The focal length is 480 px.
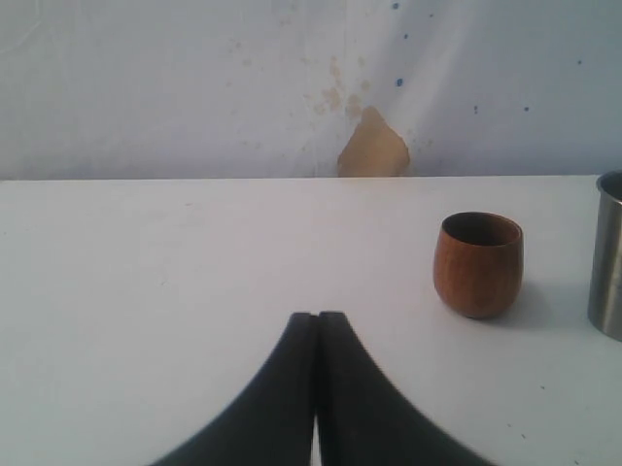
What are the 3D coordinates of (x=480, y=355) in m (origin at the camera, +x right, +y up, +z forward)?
(0.135, -0.114, 0.381)

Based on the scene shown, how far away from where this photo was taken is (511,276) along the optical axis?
0.384 meters

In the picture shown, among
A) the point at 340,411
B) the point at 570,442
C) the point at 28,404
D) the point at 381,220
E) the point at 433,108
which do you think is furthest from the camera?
the point at 433,108

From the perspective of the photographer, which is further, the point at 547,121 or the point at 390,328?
the point at 547,121

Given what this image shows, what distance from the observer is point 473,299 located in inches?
15.56

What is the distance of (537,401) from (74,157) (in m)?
0.698

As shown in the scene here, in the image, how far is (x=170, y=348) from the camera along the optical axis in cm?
40.4

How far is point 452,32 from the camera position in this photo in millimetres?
597

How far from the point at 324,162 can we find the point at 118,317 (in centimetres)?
37.7

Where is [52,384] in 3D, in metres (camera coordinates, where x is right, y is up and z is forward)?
(-0.201, -0.137, 0.380)

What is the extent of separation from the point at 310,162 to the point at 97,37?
13.05 inches

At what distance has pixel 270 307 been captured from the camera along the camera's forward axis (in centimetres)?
44.1

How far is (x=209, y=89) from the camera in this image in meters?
0.666

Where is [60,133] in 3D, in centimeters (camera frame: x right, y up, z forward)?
(-37.3, 11.7, 72.5)

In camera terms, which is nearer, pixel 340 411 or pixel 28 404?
pixel 340 411

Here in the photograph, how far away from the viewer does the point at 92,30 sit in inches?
24.94

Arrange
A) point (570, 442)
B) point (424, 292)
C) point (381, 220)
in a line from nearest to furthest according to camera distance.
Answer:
1. point (570, 442)
2. point (424, 292)
3. point (381, 220)

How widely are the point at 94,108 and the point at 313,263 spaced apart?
0.424m

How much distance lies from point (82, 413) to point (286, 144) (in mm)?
448

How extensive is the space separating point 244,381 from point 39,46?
1.863 feet

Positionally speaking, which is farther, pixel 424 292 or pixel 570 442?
pixel 424 292

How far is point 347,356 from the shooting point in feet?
0.307

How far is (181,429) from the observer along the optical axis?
337 millimetres
